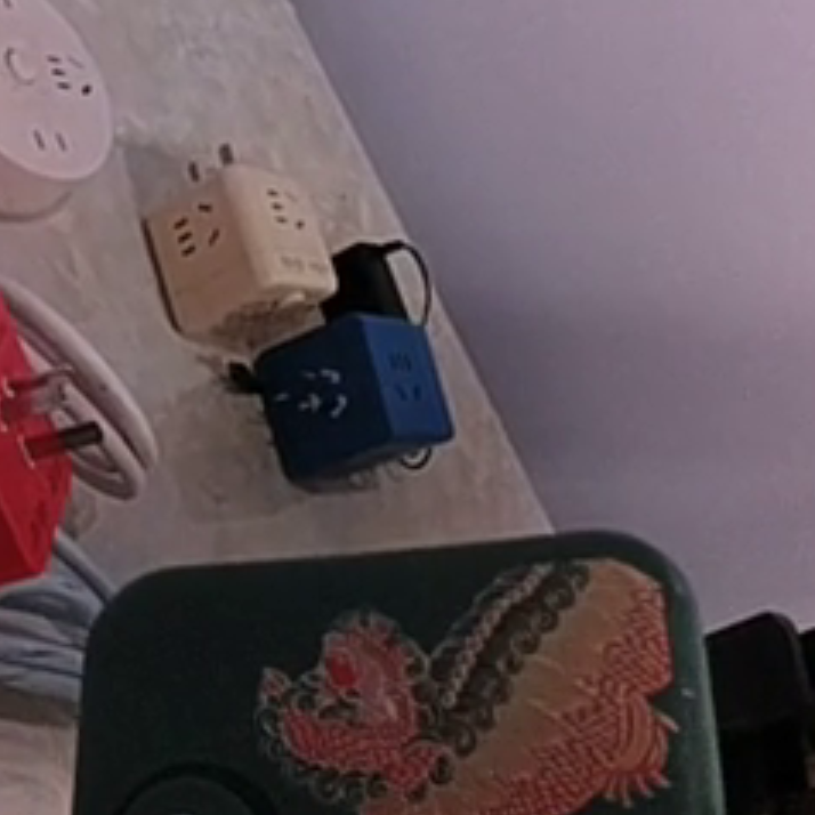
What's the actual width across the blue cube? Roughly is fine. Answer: 8 cm
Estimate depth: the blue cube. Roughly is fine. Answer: Looks like 52 cm.
